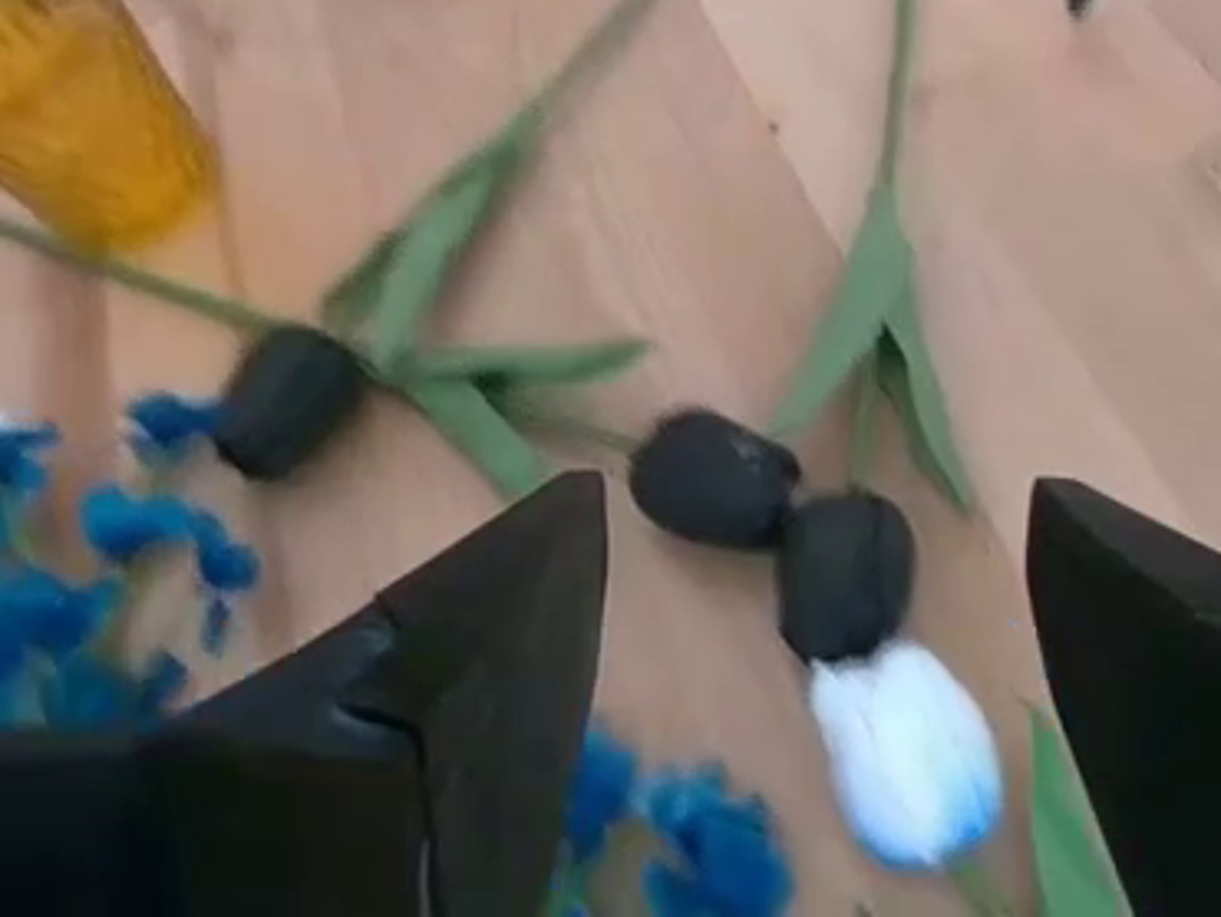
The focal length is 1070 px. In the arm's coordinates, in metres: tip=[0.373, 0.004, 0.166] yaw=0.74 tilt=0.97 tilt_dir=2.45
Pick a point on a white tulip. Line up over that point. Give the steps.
White tulip: pixel (902, 750)
Spot straight below the gripper: (907, 787)
Error right in the picture ≈ 0.000 m
Error up in the picture ≈ 0.007 m
Picture right, in the arm's axes = (cos(yaw), sin(yaw)) = (cos(0.74), sin(0.74)) = (0.738, 0.674)
Picture up, in the arm's axes = (-sin(yaw), cos(yaw)) = (-0.674, 0.738)
Move = error right × picture right + error up × picture up = 0.000 × (0.738, 0.674) + 0.007 × (-0.674, 0.738) = (-0.005, 0.005) m
Goal = tip + move = (0.373, 0.004) + (-0.005, 0.005) = (0.368, 0.009) m
Length of the move = √((-0.005)² + 0.005²) = 0.007 m
Lined up to begin with (within 0.02 m)? 0.007 < 0.02, so yes
